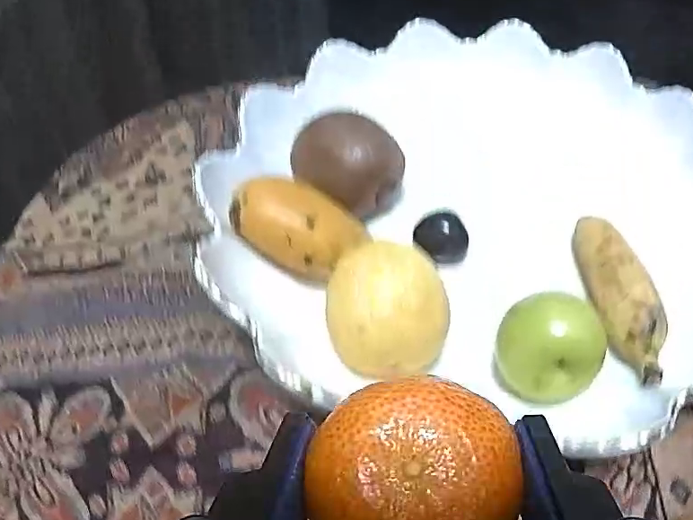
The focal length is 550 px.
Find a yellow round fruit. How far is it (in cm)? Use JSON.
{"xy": [387, 309], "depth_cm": 21.8}
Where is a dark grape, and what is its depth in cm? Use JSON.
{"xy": [441, 237], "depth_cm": 27.9}
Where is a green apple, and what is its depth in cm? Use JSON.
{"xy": [551, 348], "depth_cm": 21.7}
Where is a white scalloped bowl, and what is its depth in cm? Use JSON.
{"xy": [690, 145], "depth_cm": 28.4}
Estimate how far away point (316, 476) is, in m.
0.10
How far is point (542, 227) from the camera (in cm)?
30.6
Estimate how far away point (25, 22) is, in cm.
30.9
